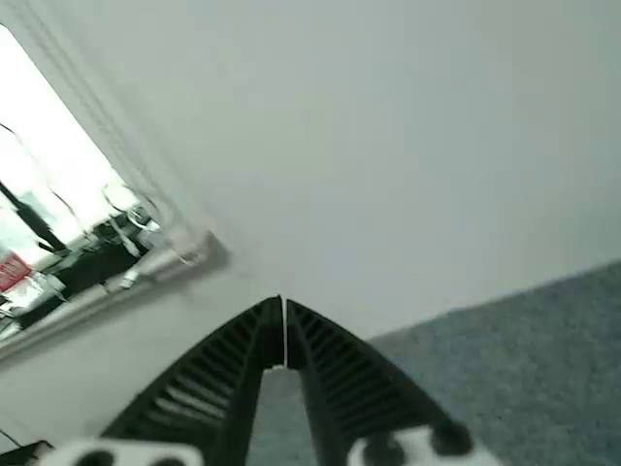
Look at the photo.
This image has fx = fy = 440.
The range from the camera to the point at column 576, row 382 is 0.448 m.
The range from the camera to the point at column 565, row 355 is 0.482 m.
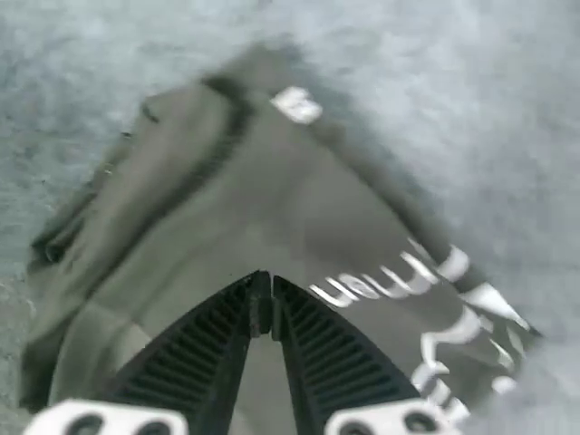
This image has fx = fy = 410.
The range from the camera to the point at column 257, row 207 is 0.154 m.
The range from the camera to the point at column 80, row 128 is 0.148 m.
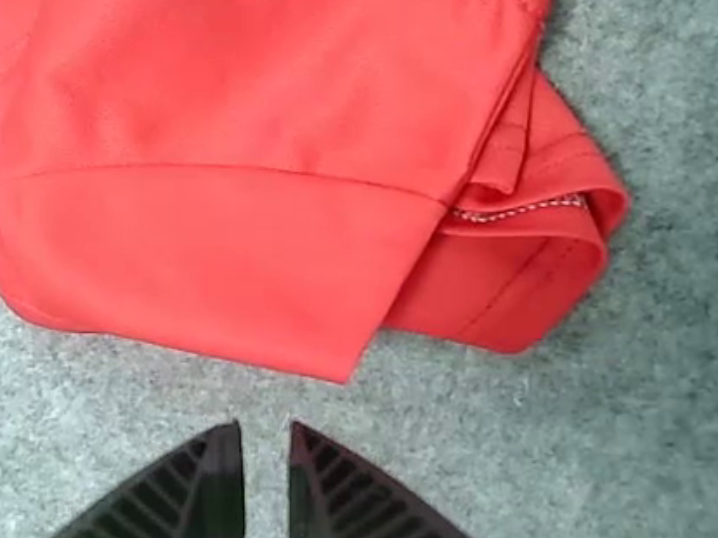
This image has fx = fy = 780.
The range from the camera to the point at column 514, row 157 is 0.210 m.
The range from the camera to the point at column 13, row 379 is 0.237 m.
